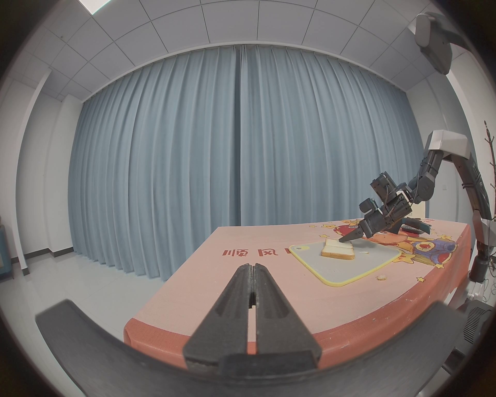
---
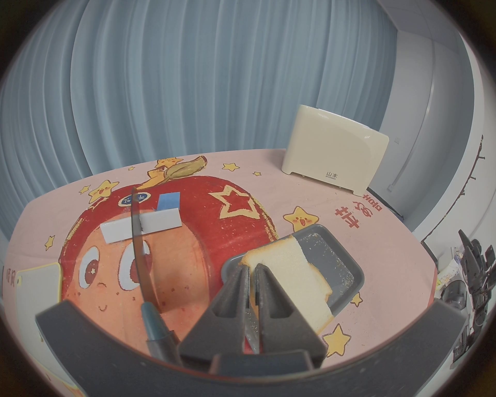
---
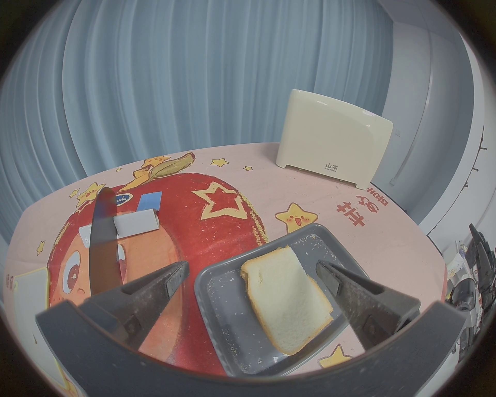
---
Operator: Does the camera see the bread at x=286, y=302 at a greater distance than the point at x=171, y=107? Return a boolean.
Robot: False
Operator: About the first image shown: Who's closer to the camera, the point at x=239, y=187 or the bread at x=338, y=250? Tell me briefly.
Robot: the bread at x=338, y=250
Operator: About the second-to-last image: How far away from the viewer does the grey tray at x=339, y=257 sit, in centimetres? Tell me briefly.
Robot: Its depth is about 15.6 cm.
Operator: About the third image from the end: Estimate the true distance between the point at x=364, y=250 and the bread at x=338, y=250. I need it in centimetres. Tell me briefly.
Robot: ~8.6 cm
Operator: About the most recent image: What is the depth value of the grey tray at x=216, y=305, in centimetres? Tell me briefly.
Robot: It's roughly 9.4 cm from the lens.
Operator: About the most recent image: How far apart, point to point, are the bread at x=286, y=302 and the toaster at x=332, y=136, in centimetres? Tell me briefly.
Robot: Around 26.6 cm, point to point.
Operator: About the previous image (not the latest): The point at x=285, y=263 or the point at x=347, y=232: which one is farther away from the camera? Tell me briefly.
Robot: The point at x=347, y=232 is further away.
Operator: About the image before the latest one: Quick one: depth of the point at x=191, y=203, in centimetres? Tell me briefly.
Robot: Its depth is about 21.5 cm.
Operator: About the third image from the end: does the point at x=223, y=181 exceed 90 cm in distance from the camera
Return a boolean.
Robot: True
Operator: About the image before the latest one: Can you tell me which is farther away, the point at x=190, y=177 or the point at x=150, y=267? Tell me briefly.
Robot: The more distant is the point at x=190, y=177.
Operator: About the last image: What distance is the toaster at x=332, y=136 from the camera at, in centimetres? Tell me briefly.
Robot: 21.2 cm.
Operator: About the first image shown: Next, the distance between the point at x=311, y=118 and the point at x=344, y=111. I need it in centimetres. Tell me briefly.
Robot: Around 47.7 cm.
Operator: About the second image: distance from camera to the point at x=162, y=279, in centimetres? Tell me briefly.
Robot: It's about 12.0 cm away.
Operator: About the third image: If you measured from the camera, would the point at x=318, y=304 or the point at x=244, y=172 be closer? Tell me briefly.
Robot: the point at x=318, y=304
